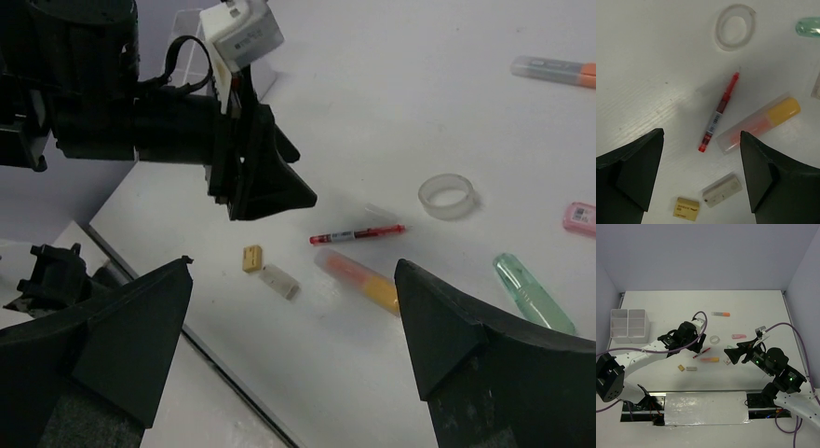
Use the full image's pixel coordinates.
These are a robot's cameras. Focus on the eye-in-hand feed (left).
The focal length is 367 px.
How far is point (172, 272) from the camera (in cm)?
12.9
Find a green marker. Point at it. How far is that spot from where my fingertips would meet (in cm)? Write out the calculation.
Where the fingertips would meet: pixel (291, 268), depth ≈ 14.9 cm
Green marker: pixel (531, 294), depth ≈ 30.9 cm
Forward = object depth - fingertip depth = 30.9 - 14.9 = 16.0 cm
Right of the fingertips ≈ 19.8 cm
Down from the fingertips ≈ 4.2 cm
Straight-line distance = sqrt(forward^2 + right^2 + down^2) = sqrt(16.0^2 + 19.8^2 + 4.2^2) = 25.8 cm
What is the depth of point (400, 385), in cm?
33.3
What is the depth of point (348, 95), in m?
0.552
